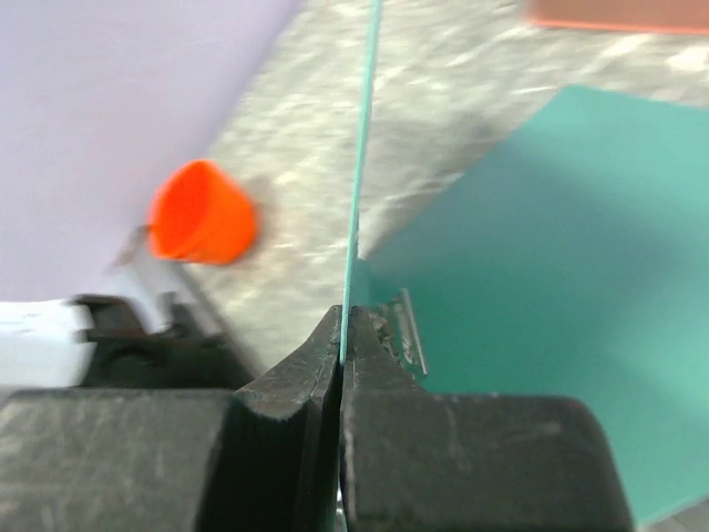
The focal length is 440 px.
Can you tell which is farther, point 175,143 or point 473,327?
point 175,143

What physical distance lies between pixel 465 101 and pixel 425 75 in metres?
0.065

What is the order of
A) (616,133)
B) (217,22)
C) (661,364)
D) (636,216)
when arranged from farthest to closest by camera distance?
(217,22) → (616,133) → (636,216) → (661,364)

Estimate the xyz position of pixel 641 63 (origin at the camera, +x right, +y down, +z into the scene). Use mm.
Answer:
(213, -153, 329)

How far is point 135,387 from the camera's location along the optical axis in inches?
15.66

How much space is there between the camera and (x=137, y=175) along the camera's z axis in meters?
0.629

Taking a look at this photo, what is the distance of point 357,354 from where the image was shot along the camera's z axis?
0.100m

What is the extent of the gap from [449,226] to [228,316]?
281 millimetres

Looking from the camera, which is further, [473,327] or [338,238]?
[338,238]

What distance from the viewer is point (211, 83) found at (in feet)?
2.063

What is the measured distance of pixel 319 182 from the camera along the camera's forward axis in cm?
49.0

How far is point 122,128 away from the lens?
587 millimetres

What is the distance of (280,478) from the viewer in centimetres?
5.4

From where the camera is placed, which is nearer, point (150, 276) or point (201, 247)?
point (201, 247)

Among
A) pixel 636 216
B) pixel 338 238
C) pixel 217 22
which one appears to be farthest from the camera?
pixel 217 22

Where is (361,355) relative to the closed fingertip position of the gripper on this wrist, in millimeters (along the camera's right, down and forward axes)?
(5, 2, -50)

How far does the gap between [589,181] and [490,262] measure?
0.310 feet

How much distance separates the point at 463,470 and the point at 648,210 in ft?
1.081

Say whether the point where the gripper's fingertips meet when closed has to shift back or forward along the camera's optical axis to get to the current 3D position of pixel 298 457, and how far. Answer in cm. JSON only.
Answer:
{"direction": "back", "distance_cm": 9.8}

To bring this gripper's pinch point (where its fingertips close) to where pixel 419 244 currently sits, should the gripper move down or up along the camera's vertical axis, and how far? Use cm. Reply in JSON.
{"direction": "up", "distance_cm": 3.6}

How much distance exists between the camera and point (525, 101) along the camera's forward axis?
0.375m

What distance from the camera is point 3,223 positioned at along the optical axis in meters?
0.553

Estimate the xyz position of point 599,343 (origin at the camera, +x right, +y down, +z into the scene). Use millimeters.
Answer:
(157, 53, 288)

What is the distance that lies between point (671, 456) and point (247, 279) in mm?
418

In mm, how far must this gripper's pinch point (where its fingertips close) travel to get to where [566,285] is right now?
221

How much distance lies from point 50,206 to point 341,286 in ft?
1.438

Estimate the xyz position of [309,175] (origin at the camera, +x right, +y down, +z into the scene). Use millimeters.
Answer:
(-62, -101, 502)
